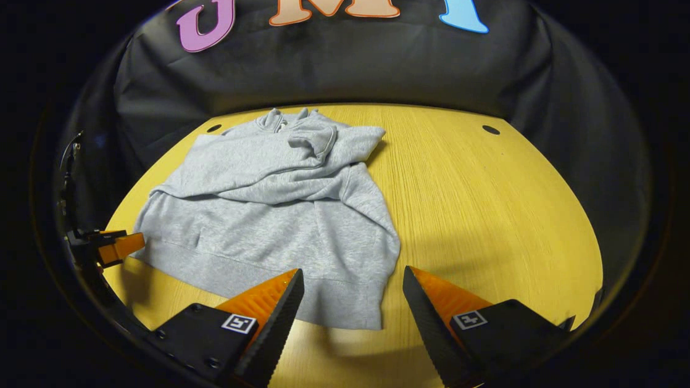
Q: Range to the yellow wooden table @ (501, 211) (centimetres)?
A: About 23.8 cm.
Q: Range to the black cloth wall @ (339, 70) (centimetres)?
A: About 49.4 cm.
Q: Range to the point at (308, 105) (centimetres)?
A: About 61.4 cm.
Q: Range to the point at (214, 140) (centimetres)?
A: About 39.0 cm.
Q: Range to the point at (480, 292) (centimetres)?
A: About 15.8 cm.
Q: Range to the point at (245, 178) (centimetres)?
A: About 28.0 cm.
